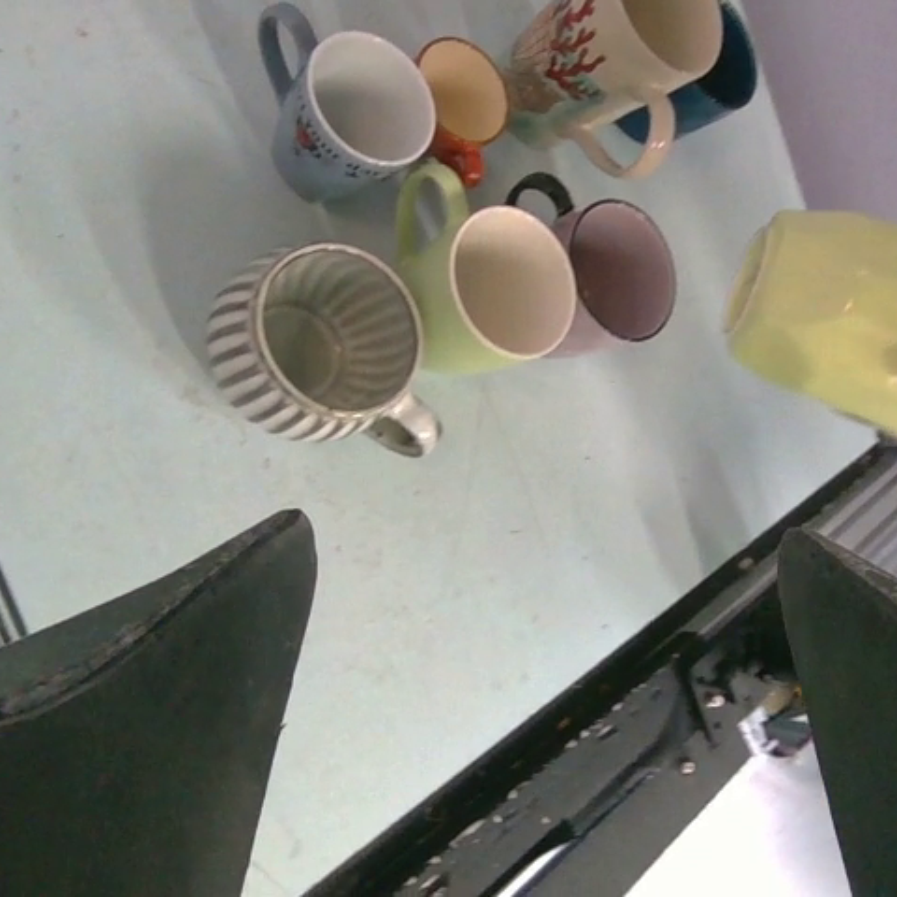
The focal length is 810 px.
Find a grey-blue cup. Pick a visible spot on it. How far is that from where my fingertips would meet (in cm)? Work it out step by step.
Where the fingertips would meet: at (543, 547), depth ≈ 14.9 cm
Grey-blue cup: at (357, 116), depth ≈ 42.3 cm
Ahead = object depth - fingertip depth = 42.3 - 14.9 = 27.4 cm
Right of the fingertips ≈ -10.1 cm
Down from the fingertips ≈ -19.5 cm
Straight-line distance = √(ahead² + right² + down²) = √(27.4² + (-10.1)² + (-19.5)²) = 35.1 cm
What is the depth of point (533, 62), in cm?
50.9
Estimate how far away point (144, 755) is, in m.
0.088
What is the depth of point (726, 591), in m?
0.656
